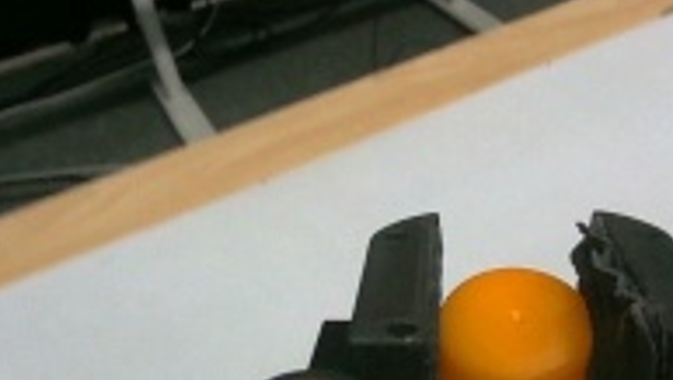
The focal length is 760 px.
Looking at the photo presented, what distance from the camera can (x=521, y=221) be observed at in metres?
0.364

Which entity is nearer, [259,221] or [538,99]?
[259,221]

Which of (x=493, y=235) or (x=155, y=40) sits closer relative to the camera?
(x=493, y=235)

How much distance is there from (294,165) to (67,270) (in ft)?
0.472

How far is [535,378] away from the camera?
0.289ft

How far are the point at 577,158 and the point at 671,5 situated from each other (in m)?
0.244

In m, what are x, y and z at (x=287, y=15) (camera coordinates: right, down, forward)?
(-0.120, -0.458, 2.086)

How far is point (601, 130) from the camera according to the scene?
1.358 feet

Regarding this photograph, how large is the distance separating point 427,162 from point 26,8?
1.873 metres

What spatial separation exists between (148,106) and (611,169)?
5.164 ft

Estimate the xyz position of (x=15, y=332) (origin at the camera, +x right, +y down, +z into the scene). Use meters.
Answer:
(-0.145, 0.066, 0.362)

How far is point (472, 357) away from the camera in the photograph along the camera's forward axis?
9.0 cm

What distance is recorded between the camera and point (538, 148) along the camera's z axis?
410 millimetres

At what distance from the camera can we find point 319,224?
15.24 inches

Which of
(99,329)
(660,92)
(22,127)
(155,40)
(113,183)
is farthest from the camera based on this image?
(22,127)

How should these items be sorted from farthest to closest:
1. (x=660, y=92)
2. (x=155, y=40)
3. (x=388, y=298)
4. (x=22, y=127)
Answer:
1. (x=22, y=127)
2. (x=155, y=40)
3. (x=660, y=92)
4. (x=388, y=298)

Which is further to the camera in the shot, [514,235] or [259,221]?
[259,221]

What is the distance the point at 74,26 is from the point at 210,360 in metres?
1.953

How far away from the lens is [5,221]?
47.3 cm

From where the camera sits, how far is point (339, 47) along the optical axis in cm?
191.7

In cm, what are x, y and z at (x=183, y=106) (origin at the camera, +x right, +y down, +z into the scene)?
(-32.8, -17.9, 174.0)

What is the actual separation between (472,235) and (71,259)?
201 mm

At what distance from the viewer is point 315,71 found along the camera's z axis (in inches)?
72.30
